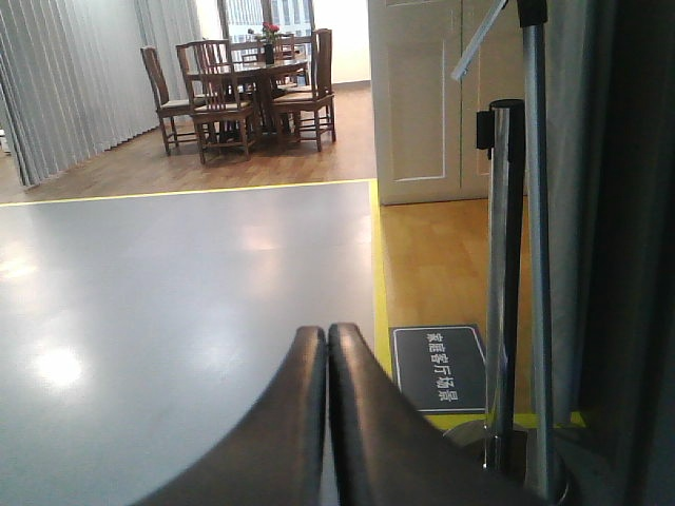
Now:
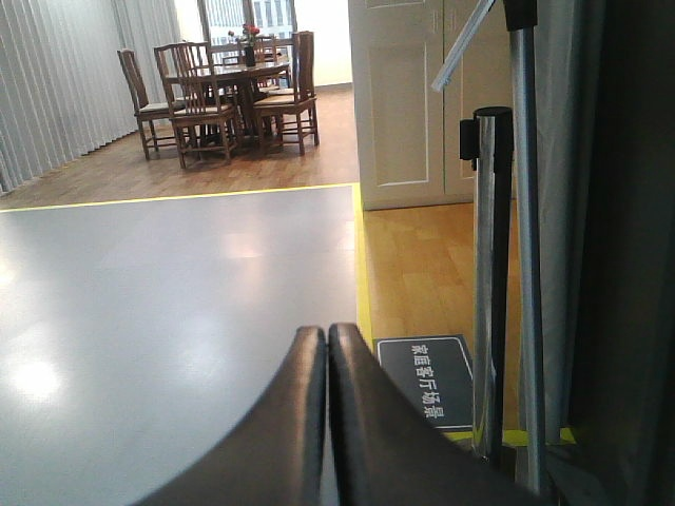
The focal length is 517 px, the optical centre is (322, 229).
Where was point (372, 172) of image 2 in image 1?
[389, 167]
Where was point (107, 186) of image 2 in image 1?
[129, 180]
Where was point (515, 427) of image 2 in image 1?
[526, 410]
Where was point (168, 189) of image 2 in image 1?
[188, 183]
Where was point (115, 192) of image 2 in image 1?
[138, 186]
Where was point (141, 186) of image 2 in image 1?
[163, 180]
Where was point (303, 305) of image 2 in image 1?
[321, 294]
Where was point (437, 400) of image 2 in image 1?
[451, 384]
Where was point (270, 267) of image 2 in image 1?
[289, 258]
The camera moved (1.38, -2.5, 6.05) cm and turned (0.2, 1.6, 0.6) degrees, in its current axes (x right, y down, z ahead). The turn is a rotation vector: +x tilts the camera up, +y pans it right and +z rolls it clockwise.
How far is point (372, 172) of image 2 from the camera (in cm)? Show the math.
In image 1: (389, 167)
Lens distortion: small
Without the rotation = (389, 167) rotated by (-0.2, -1.6, -0.6) degrees = (374, 168)
Parallax in y = 168 − 172 = -4 px, too small to triangulate
Depth by eye ≈ 283.8 cm
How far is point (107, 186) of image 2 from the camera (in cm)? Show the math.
In image 1: (129, 180)
Lens distortion: small
Without the rotation = (129, 180) rotated by (-0.2, -1.6, -0.6) degrees = (112, 183)
Parallax in x = 112 − 107 = 5 px, too small to triangulate
Depth by eye ≈ 403.4 cm
